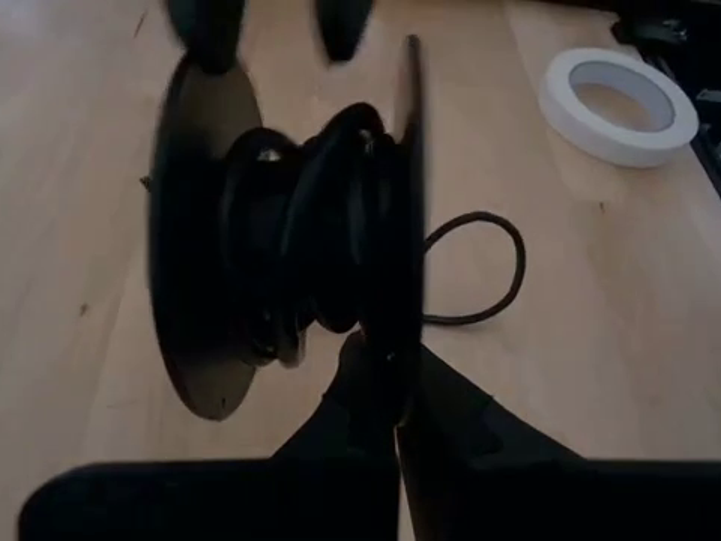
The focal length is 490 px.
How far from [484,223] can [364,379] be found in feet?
0.780

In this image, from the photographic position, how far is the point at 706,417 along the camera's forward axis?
9.90 inches

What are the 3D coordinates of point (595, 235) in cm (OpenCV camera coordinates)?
(14.8, -2.2, 30.9)

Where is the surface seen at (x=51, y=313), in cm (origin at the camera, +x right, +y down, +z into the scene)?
(-14.7, 2.0, 22.6)

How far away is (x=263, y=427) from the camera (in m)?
0.214

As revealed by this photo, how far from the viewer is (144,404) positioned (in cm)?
21.0

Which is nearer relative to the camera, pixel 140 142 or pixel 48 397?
pixel 48 397

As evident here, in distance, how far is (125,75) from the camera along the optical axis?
12.83 inches

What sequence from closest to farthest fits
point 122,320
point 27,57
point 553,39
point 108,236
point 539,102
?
1. point 122,320
2. point 108,236
3. point 27,57
4. point 539,102
5. point 553,39

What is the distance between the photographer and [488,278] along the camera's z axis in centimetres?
27.8

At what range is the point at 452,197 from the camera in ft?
1.014

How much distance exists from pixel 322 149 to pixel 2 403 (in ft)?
0.641

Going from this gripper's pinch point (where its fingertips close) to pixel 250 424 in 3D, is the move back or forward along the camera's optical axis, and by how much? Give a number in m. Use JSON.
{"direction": "forward", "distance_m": 0.104}

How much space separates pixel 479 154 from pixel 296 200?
26.6 centimetres

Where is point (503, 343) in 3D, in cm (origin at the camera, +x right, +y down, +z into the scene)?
(7.5, 3.8, 25.7)

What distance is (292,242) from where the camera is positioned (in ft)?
0.311

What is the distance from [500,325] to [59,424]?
21.5 cm

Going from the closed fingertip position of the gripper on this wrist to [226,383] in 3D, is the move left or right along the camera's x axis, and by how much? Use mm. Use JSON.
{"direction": "left", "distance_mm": 36}

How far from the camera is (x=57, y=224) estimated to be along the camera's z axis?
25.4cm

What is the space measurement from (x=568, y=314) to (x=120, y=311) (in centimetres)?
23.6

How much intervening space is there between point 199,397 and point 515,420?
59 millimetres

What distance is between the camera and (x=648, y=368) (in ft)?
0.859

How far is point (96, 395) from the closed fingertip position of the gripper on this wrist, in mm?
162

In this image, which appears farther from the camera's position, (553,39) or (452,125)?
(553,39)

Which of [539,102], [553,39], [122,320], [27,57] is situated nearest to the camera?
[122,320]

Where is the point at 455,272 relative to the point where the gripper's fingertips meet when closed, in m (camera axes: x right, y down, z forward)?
(0.046, -0.019, 0.167)

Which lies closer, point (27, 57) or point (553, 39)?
point (27, 57)
